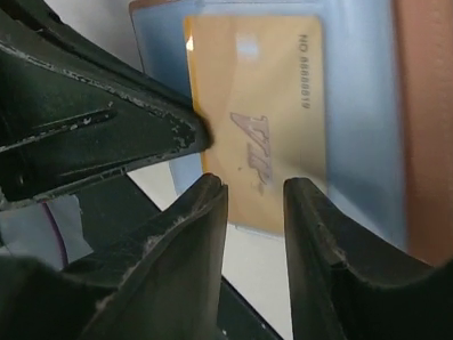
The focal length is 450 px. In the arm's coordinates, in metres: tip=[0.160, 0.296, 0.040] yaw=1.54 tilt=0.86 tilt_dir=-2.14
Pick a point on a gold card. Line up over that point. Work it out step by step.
Gold card: at (256, 66)
Going straight down, the gripper lands at: (290, 162)
Error right in the image: about -0.016 m
Error up in the image: about 0.033 m
Image right, in the arm's axes = (cos(yaw), sin(yaw)) = (cos(1.54), sin(1.54)) = (0.031, 1.000)
Image up, in the arm's axes = (-sin(yaw), cos(yaw)) = (-1.000, 0.031)
Move = error right * image right + error up * image up = -0.016 * (0.031, 1.000) + 0.033 * (-1.000, 0.031) = (-0.033, -0.015) m
New position = tip + move = (0.160, 0.296) + (-0.033, -0.015) = (0.127, 0.281) m
Length of the move = sqrt((-0.033)^2 + (-0.015)^2) = 0.036 m
Lined up before the move (within 0.02 m)? 0.036 >= 0.02, so no
